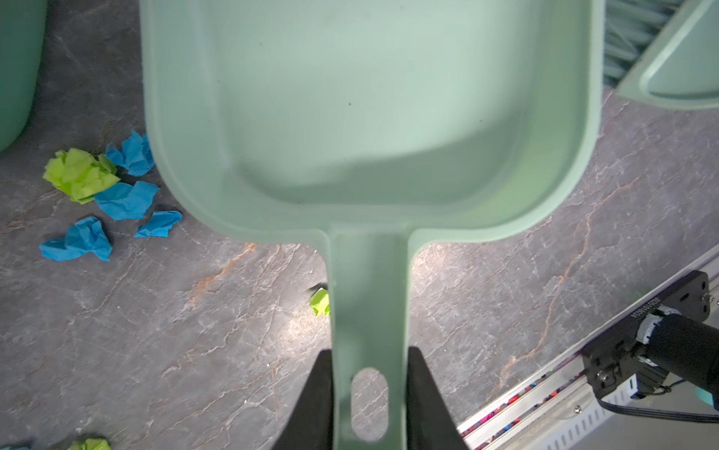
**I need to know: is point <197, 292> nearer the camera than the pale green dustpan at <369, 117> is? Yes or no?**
No

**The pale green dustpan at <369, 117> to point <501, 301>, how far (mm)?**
It comes to 239 mm.

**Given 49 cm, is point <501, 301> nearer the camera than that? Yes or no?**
Yes

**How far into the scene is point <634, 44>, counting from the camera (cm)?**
Roughly 11.4 cm from the viewpoint.

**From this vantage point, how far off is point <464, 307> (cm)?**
I'd say 24.8 cm.

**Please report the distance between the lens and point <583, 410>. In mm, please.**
Maybe 316 mm.

